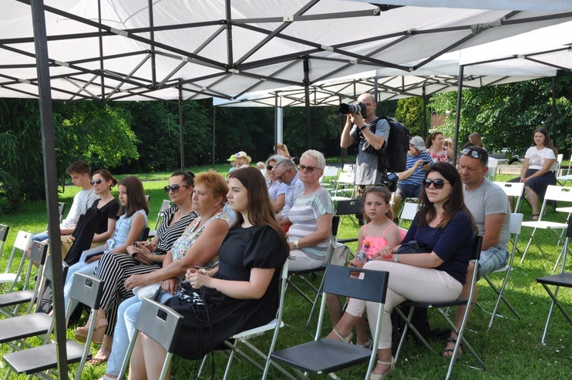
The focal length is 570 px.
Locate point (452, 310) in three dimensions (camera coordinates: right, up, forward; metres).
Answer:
(1.53, -1.10, 5.19)

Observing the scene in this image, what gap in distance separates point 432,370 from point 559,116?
14717 millimetres

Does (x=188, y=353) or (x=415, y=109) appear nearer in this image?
(x=188, y=353)

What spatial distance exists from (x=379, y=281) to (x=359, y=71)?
458cm

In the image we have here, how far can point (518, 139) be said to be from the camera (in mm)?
17462

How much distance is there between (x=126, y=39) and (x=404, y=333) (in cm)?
521

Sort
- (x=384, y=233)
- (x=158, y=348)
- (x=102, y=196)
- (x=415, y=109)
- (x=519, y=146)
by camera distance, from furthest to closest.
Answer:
(x=415, y=109), (x=519, y=146), (x=102, y=196), (x=384, y=233), (x=158, y=348)

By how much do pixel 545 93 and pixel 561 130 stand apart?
137cm

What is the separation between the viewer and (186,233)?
4.23m

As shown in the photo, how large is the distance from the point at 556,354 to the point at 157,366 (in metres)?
2.86

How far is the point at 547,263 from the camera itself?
21.9 feet

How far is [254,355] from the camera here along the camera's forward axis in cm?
427

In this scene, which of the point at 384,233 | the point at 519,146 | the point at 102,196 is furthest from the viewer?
the point at 519,146

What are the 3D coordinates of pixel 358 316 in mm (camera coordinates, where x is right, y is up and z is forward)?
(482, -837, 3753)

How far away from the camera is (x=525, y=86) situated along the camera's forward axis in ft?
55.6

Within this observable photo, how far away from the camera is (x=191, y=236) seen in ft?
13.5

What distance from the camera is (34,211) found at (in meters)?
15.4

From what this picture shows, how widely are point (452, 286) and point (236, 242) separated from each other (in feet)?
4.89

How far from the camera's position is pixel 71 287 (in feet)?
11.6

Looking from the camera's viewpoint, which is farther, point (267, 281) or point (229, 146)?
point (229, 146)

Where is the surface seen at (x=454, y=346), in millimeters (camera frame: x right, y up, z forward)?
(1227, -1140, 4127)

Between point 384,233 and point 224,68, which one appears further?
point 224,68

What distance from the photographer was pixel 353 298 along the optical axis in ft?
11.7
